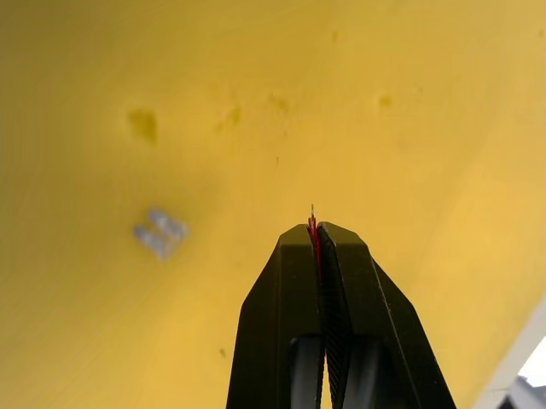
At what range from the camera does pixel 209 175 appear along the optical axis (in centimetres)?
13.9

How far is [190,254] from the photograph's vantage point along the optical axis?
0.491 ft

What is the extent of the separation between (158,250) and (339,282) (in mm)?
99

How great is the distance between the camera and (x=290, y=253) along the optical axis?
75 millimetres

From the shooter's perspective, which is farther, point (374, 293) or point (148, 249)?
point (148, 249)

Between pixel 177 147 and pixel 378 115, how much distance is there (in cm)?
9.2

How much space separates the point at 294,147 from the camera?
14.7cm

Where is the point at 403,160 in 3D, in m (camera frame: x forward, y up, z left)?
(0.173, 0.020, -0.067)

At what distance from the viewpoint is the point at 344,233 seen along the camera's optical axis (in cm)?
8.5

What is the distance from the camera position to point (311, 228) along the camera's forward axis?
3.73 inches

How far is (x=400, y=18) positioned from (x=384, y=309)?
127 millimetres

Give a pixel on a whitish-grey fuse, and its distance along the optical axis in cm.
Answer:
[159,233], 14.1 cm

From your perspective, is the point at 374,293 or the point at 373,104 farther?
the point at 373,104

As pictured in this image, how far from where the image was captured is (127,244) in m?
0.14

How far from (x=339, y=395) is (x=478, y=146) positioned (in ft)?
0.57

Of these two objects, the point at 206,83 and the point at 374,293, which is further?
the point at 206,83

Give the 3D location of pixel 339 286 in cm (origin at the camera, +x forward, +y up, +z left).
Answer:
(6.7, -1.8, -1.3)

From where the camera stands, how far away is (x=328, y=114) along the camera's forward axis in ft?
0.48
